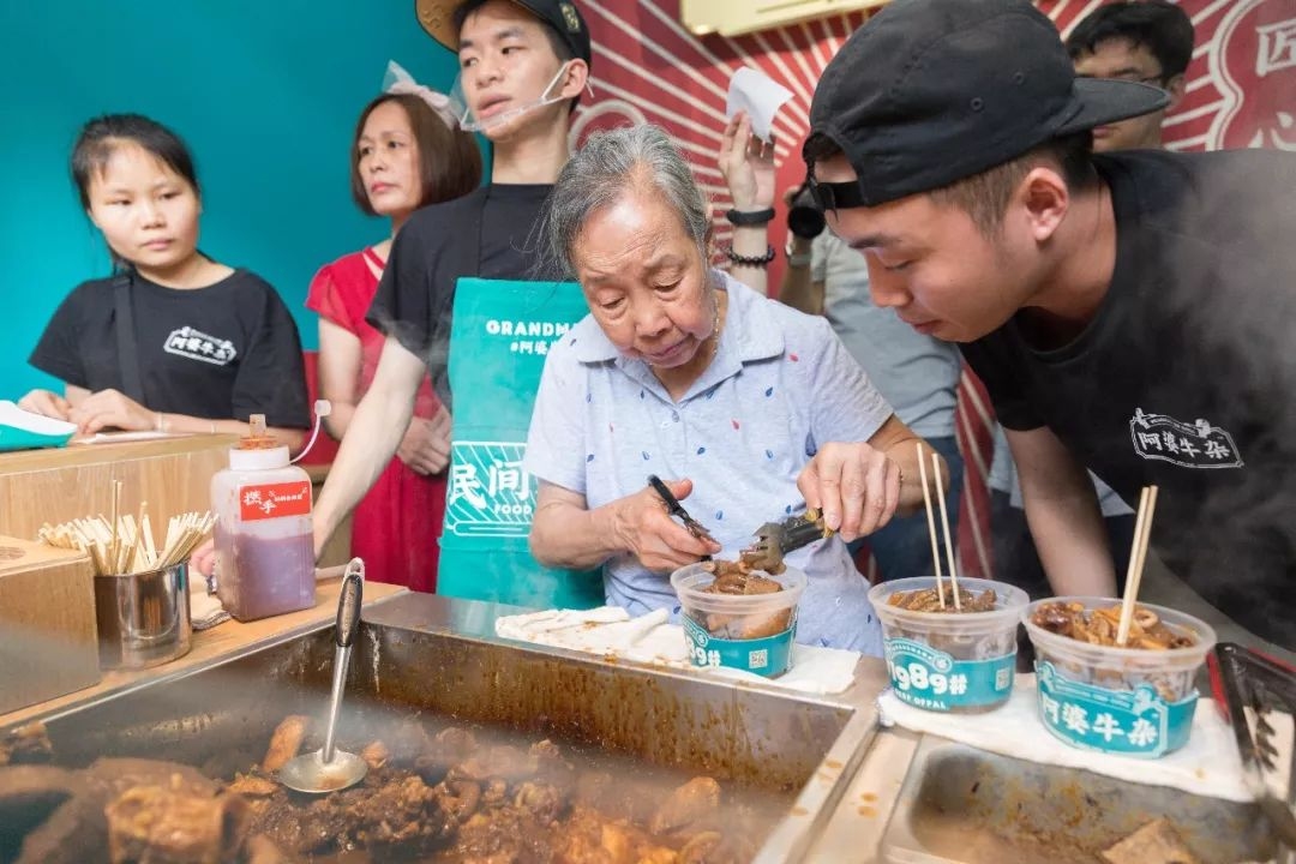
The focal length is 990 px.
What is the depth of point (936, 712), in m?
0.70
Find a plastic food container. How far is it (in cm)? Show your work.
Pixel: (1117, 685)
Edge pixels: (1037, 672), (1195, 696)
Size in the image = √((1195 − 1037)² + (696 − 672)²) = 160 px
Physical size ≈ 10.3 cm
Depth = focal length × physical size ÷ size in the image = 990 × 10.3 ÷ 160 = 63.7 cm
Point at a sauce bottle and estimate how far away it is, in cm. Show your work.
Pixel: (263, 528)
Edge pixels: (256, 414), (265, 617)
Size in the image = √((265 − 256)² + (617 − 414)²) = 203 px
Physical size ≈ 18.7 cm
Depth = focal length × physical size ÷ size in the image = 990 × 18.7 ÷ 203 = 91.2 cm
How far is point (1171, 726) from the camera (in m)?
0.64
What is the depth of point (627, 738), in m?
0.80
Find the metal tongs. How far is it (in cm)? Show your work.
Pixel: (784, 539)
Edge pixels: (743, 561), (822, 519)
Size in the image = √((822 − 743)² + (561 − 519)²) = 89 px
Physical size ≈ 7.7 cm
Depth = focal length × physical size ÷ size in the image = 990 × 7.7 ÷ 89 = 85.7 cm
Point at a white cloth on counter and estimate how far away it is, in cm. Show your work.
Pixel: (1043, 748)
Edge pixels: (877, 706), (1241, 768)
Size in the image = √((1241 − 877)² + (768 − 706)²) = 369 px
Physical size ≈ 24.4 cm
Depth = focal length × physical size ÷ size in the image = 990 × 24.4 ÷ 369 = 65.5 cm
